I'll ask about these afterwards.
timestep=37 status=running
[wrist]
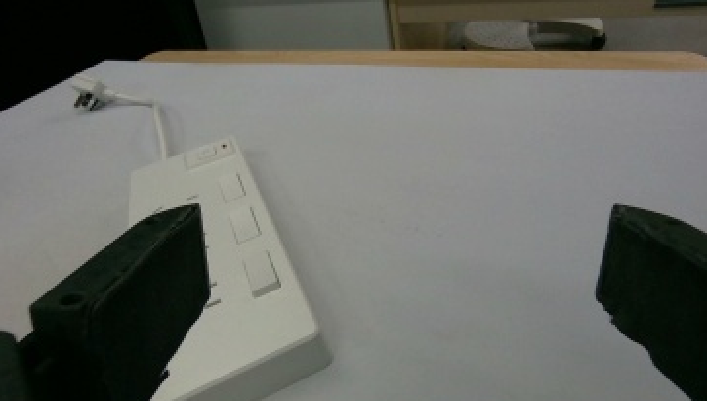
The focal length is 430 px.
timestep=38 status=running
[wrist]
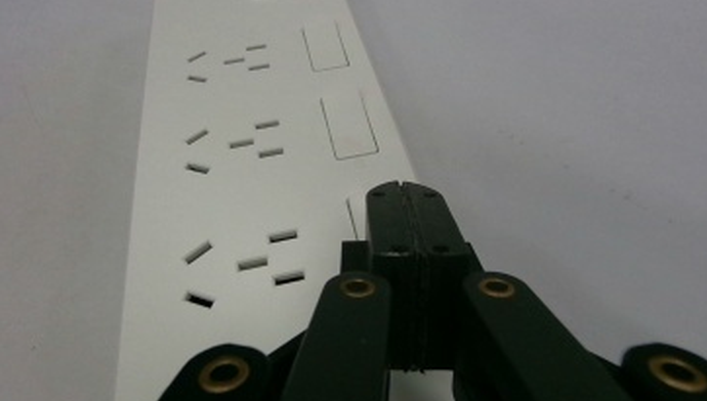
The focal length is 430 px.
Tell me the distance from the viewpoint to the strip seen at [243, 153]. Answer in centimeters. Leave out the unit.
13.4
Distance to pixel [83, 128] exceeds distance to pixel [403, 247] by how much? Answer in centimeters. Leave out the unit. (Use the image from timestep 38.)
9.8
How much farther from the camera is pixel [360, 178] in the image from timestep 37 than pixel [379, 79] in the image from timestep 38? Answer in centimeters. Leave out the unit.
11.9
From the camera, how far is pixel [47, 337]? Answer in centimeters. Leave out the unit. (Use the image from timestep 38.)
12.8
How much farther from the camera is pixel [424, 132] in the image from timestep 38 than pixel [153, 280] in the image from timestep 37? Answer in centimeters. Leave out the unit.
9.4
